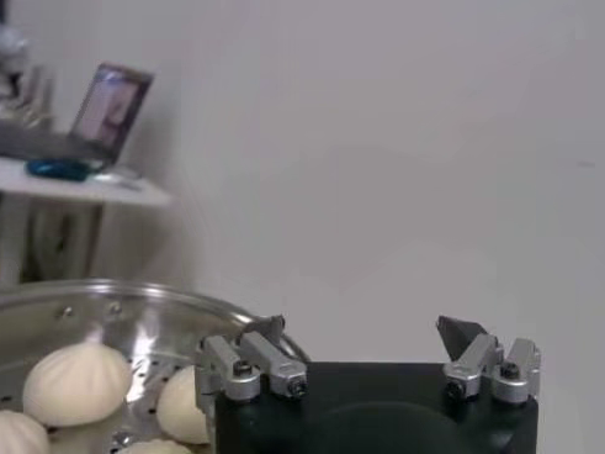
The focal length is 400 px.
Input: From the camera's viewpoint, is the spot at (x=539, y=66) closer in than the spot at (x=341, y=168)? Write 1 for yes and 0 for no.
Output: 1
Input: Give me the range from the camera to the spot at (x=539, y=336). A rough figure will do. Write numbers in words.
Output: Thirty-seven centimetres.
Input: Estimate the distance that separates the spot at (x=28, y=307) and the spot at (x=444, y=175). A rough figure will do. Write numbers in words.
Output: Forty-four centimetres.
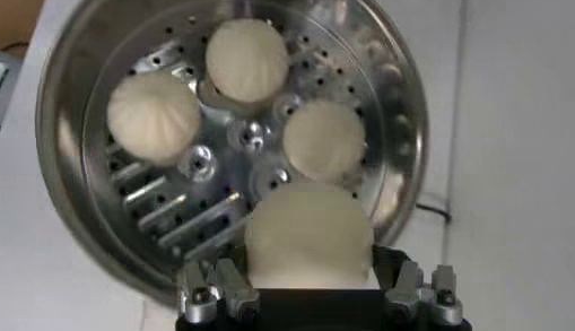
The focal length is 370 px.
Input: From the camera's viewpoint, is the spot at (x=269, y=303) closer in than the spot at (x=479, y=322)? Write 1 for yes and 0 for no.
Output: 1
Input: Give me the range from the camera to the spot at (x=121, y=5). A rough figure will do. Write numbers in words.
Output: Thirty-one centimetres.
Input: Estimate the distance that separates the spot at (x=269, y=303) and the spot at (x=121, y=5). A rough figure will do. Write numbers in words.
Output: Twenty-seven centimetres.
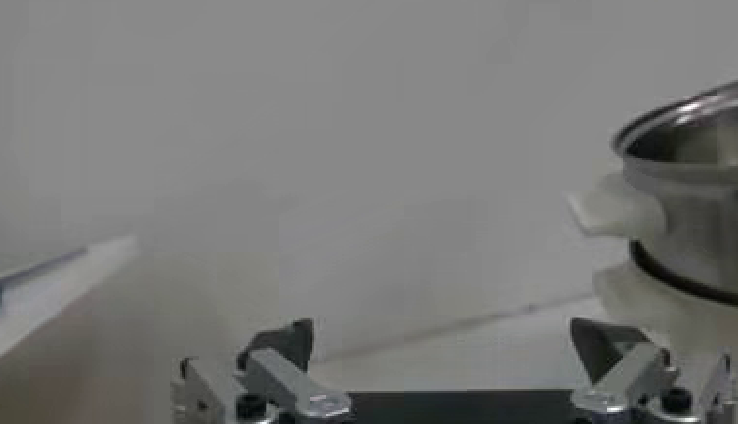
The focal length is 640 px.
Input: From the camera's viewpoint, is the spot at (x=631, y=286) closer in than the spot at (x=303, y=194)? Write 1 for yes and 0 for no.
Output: 1
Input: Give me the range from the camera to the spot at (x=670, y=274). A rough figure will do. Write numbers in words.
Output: Thirty-six centimetres.
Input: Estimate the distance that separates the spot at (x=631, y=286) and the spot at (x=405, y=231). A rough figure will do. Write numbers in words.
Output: Thirty-five centimetres.
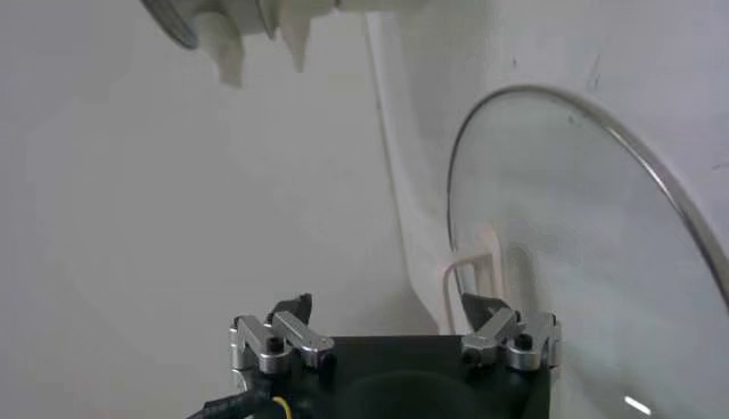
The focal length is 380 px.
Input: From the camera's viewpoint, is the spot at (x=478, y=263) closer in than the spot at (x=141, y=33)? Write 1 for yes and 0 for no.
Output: 1
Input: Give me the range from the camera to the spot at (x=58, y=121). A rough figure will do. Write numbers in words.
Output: Fifty-six centimetres.
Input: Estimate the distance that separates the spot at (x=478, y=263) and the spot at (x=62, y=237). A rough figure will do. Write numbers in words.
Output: Sixty-three centimetres.
